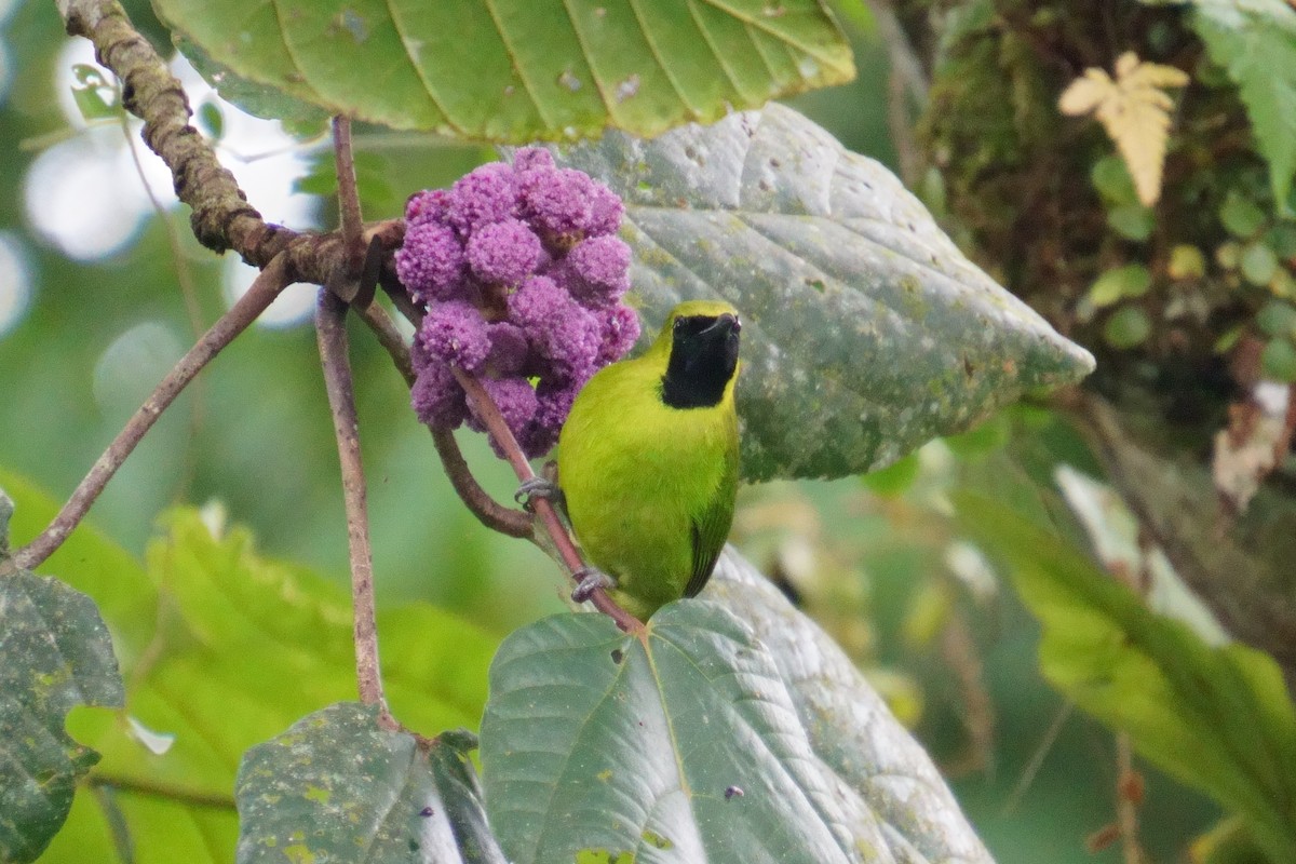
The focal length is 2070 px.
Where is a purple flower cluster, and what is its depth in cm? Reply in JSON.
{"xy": [514, 293], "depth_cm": 67.8}
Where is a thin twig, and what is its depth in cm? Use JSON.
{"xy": [350, 495], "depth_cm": 64.3}
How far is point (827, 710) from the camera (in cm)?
80.6
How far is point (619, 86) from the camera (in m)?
0.61
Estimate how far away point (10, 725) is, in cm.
63.5
